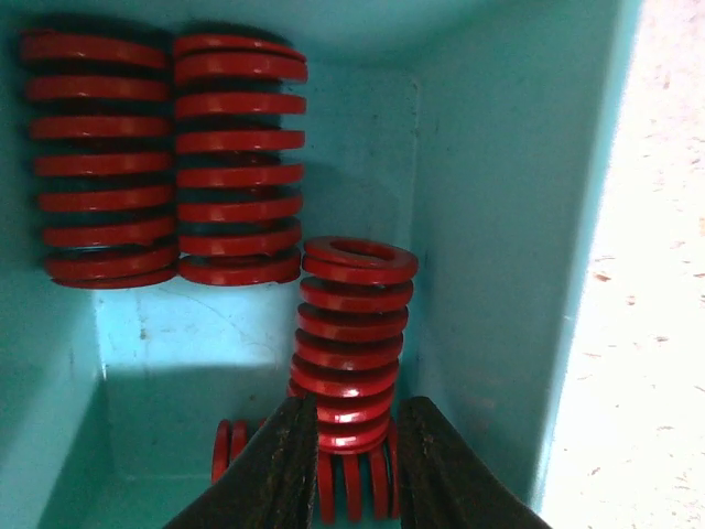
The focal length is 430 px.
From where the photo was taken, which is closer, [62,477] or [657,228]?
[62,477]

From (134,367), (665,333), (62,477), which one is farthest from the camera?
(665,333)

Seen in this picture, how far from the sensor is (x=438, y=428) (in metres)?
0.07

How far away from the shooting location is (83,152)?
0.294 ft

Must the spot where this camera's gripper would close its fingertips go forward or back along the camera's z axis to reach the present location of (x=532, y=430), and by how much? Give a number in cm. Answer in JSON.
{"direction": "back", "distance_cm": 2.2}

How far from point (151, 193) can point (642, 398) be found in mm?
176

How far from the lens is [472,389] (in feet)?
0.31

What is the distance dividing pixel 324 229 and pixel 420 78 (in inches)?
1.90

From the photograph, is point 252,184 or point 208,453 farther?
point 208,453

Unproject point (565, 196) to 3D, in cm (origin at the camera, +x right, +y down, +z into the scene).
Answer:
(3.0, -1.1, 6.2)

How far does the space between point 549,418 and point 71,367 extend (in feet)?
0.37

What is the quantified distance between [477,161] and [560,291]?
35 millimetres

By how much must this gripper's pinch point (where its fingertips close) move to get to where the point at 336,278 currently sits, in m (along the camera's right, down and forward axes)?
(-0.006, -0.032, 0.005)

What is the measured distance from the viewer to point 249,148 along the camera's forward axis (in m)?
0.09

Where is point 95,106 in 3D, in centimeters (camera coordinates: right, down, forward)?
(-5.5, -3.4, 8.8)

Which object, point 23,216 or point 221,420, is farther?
point 221,420

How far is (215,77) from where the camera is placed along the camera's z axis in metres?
0.09

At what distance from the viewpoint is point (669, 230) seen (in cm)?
14.1

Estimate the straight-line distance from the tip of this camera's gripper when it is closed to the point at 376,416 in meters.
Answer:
0.02

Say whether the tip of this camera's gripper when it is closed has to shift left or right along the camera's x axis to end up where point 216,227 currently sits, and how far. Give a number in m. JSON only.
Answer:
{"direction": "left", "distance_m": 0.033}

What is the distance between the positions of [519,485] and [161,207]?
95 millimetres

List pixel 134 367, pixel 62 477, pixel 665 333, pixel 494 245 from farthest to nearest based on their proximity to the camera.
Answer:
pixel 665 333
pixel 134 367
pixel 62 477
pixel 494 245

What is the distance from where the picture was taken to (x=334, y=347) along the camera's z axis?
10.5 cm

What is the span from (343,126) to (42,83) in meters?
0.07

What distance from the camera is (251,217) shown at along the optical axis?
93 millimetres

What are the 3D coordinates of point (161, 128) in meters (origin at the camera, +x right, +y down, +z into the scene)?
(-0.044, -0.031, 0.094)

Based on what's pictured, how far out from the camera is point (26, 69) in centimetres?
8.8
